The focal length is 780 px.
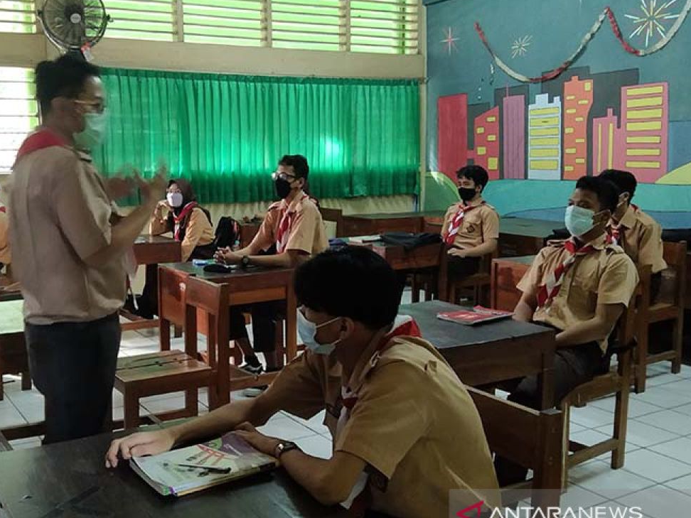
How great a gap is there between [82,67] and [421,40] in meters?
6.25

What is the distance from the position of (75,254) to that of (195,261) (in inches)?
81.3

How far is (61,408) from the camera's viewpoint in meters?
2.20

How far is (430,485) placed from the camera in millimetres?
1466

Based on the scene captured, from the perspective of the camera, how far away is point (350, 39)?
24.9 feet

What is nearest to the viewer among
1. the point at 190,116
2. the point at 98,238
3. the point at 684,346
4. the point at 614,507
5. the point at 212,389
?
the point at 98,238

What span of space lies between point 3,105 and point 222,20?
2.03 m

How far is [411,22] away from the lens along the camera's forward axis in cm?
795

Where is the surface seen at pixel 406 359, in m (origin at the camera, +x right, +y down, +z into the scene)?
(0.12, 0.19, 1.48)

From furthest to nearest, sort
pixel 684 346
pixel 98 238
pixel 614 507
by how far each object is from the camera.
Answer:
pixel 684 346 → pixel 614 507 → pixel 98 238

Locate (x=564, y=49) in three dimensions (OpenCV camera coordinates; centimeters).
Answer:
(180, -173, 644)

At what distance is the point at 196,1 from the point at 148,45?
2.05 ft

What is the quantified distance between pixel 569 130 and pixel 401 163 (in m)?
1.94

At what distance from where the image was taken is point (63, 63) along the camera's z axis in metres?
2.09

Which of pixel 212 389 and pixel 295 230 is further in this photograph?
pixel 295 230

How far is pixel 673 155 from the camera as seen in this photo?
566 centimetres

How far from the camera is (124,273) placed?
225cm

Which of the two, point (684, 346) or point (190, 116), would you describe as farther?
point (190, 116)

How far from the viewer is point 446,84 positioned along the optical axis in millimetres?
7679

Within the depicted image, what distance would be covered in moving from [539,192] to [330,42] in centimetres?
248

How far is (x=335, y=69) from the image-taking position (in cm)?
746

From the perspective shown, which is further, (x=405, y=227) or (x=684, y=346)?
(x=405, y=227)

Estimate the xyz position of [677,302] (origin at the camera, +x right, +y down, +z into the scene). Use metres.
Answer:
(1.98, 0.26, 4.70)
